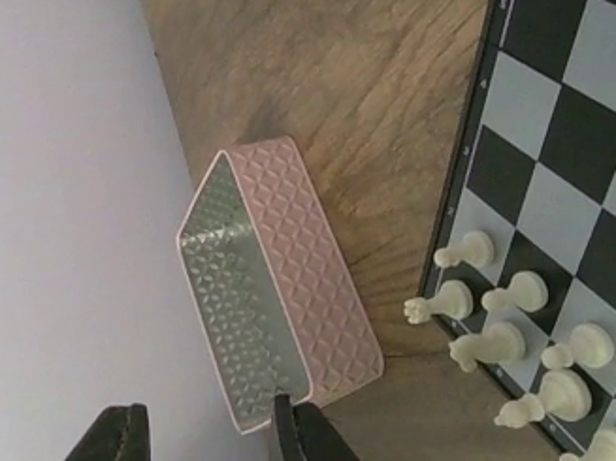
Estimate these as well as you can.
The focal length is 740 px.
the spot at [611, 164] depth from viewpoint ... 0.262m
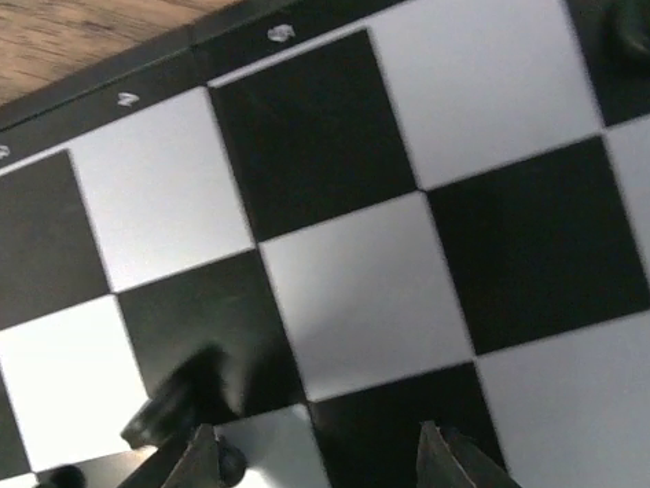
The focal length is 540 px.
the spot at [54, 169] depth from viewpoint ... 0.110m
